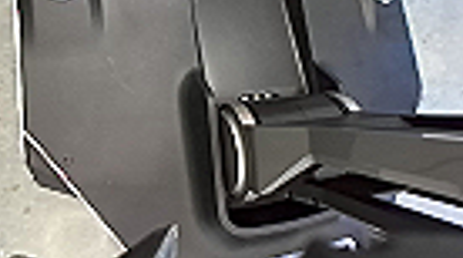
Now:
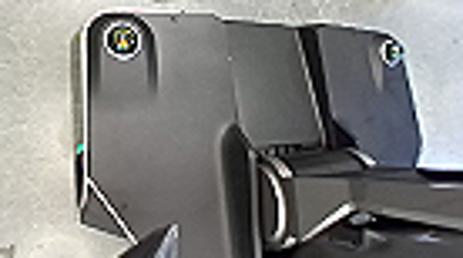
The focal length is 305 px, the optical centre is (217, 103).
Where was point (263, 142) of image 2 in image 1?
[233, 90]
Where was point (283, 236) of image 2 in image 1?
[243, 190]
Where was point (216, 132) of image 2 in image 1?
[174, 78]
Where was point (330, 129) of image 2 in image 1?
[311, 73]
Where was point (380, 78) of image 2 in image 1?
[371, 17]
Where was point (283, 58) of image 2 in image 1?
[258, 0]
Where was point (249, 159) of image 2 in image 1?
[209, 106]
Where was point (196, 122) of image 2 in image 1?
[150, 68]
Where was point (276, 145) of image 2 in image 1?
[250, 94]
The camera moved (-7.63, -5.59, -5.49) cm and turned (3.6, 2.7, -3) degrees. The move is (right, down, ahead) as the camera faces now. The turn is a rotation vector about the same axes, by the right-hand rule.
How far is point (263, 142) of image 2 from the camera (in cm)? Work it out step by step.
In image 1: (233, 90)
Lens distortion: small
With the camera's turn undone = (233, 90) rotated by (-3.6, -2.7, 3) degrees = (219, 110)
Disparity in x = 219 − 263 = -44 px
Pixels from centre = 219 − 217 = 2 px
Depth = (focal length × move right − pixels from centre × move ahead) ÷ disparity = (305 × (-7.63) − 2 × (-5.49)) ÷ (-44) = (-2327.15 − (-10.98)) ÷ (-44) = -2316.17 ÷ (-44) = 52.6 cm
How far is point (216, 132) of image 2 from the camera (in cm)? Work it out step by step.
In image 1: (174, 78)
Lens distortion: small
With the camera's turn undone = (174, 78) rotated by (-3.6, -2.7, 3) degrees = (160, 94)
Disparity in x = 160 − 216 = -56 px
Pixels from centre = 160 − 217 = -57 px
Depth = (focal length × move right − pixels from centre × move ahead) ÷ disparity = (305 × (-7.63) − (-57) × (-5.49)) ÷ (-56) = (-2327.15 − 312.93) ÷ (-56) = -2640.08 ÷ (-56) = 47.1 cm
